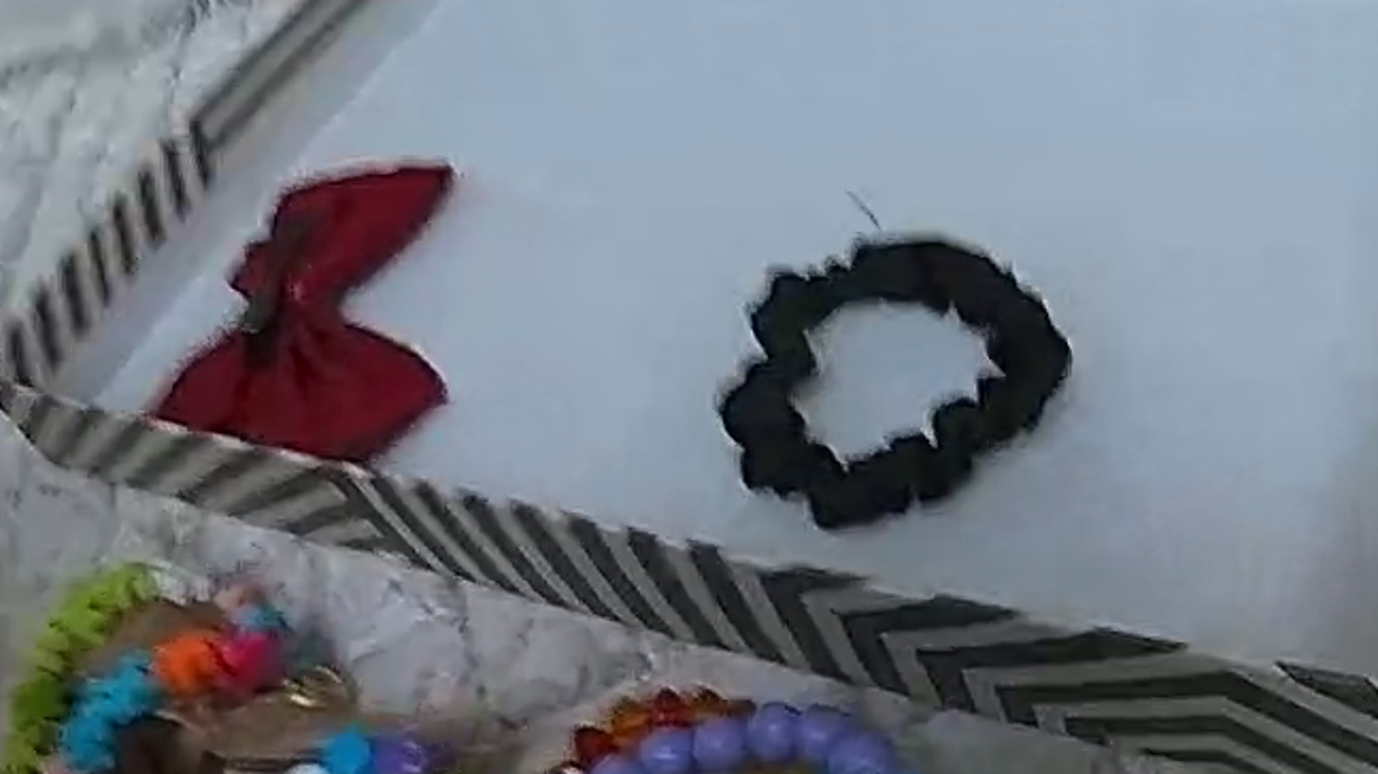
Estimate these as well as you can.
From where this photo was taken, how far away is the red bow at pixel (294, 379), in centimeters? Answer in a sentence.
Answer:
The red bow at pixel (294, 379) appears at a camera distance of 27.7 cm.
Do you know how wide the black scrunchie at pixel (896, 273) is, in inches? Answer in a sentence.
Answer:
To grasp the black scrunchie at pixel (896, 273), the gripper must open about 2.5 in.
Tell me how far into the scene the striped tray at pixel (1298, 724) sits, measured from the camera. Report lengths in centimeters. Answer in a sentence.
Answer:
The striped tray at pixel (1298, 724) lies at roughly 16.5 cm from the camera.
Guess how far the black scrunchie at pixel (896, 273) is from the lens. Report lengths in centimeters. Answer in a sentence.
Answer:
From the lens, the black scrunchie at pixel (896, 273) is about 25.3 cm away.
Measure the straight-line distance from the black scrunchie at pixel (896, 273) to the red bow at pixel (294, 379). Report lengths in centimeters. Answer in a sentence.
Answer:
As the crow flies, the black scrunchie at pixel (896, 273) to the red bow at pixel (294, 379) is 13.5 cm.
